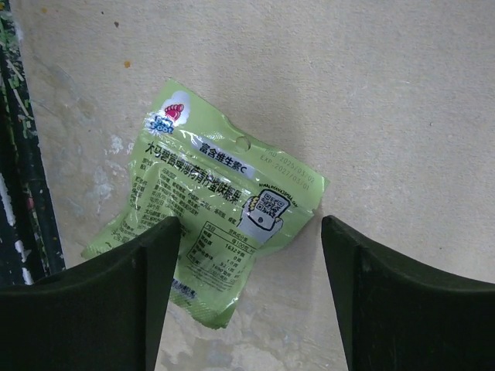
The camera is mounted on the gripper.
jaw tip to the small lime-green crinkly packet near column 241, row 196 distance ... 0.015 m
